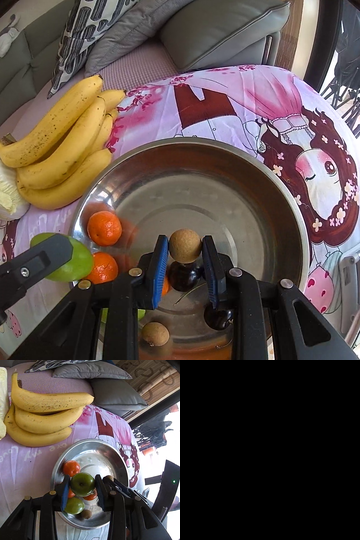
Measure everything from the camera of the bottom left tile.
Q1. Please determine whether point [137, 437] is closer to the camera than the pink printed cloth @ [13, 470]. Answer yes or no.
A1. no

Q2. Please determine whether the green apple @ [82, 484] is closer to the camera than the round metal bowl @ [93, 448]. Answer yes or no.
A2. yes

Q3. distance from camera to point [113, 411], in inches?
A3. 16.8 inches

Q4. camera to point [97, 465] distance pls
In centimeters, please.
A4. 24.2 centimeters

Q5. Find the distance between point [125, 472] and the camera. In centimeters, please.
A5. 25.8 centimeters

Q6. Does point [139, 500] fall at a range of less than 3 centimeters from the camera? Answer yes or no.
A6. no

